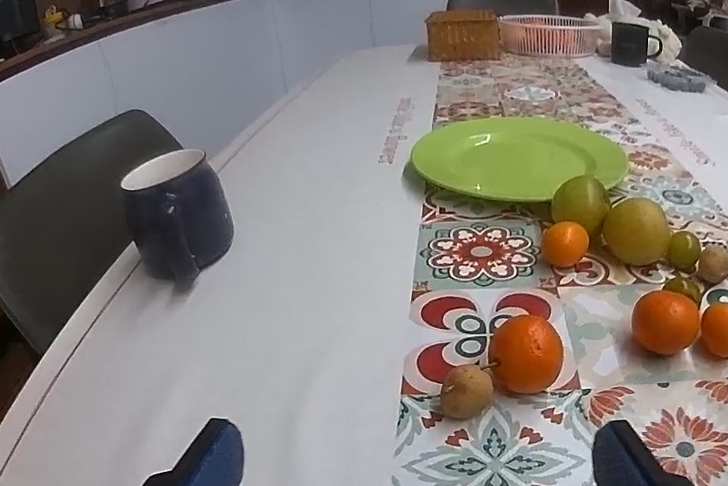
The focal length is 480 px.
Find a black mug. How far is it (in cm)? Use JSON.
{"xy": [631, 43], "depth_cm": 88.4}
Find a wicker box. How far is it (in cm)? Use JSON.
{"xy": [463, 33], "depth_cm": 94.0}
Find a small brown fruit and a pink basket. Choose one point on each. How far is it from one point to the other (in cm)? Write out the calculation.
Small brown fruit: pixel (467, 390), depth ≈ 23.6 cm
Pink basket: pixel (551, 33), depth ≈ 95.4 cm
Gap in the image plane ≈ 69.7 cm
Depth gap = 95.4 − 23.6 = 71.8 cm
Straight-line distance = √(gap in the image plane² + depth gap²) = √(69.7² + 71.8²) = 100.1 cm
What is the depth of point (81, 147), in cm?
46.6
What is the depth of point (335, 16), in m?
1.870
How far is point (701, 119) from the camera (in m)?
0.625
